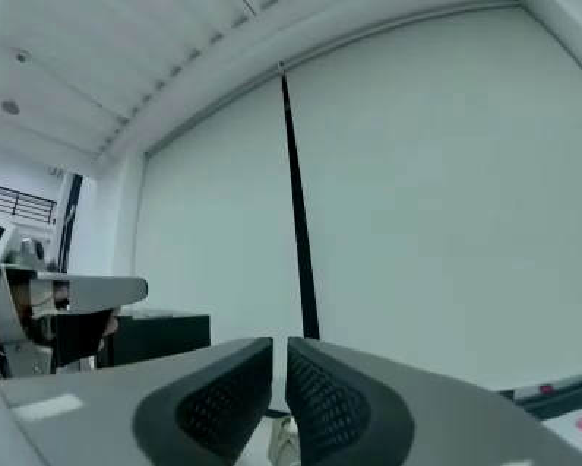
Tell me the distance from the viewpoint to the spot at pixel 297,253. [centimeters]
about 107.3cm
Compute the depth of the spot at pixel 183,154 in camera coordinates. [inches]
about 68.4in
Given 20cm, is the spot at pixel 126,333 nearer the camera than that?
no
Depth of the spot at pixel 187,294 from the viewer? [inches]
about 54.8in
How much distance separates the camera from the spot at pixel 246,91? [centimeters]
about 149.0cm
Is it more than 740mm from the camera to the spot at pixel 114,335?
no
